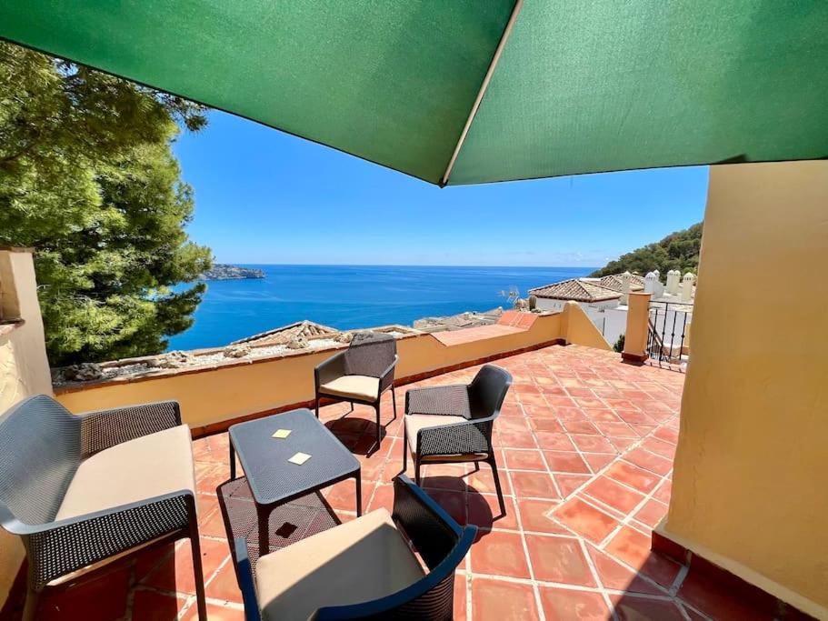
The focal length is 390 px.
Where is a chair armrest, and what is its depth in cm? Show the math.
Pixel: (102, 535)
Endpoints: (29, 556), (194, 505)
Span in the image = √((194 − 29)² + (556 − 505)²) = 173 px
True span ≈ 46.2 cm
Distance from the camera = focal length × true span ÷ span in the image = 390 × 46.2 ÷ 173 = 104.2 cm
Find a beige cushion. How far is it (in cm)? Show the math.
Pixel: (132, 472)
Endpoints: (57, 512), (192, 448)
Span in the image = √((192 − 57)² + (512 − 448)²) = 149 px
True span ≈ 45.0 cm
Distance from the camera = focal length × true span ÷ span in the image = 390 × 45.0 ÷ 149 = 117.8 cm
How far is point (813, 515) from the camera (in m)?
1.091
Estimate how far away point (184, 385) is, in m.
1.580
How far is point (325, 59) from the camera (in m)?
0.968
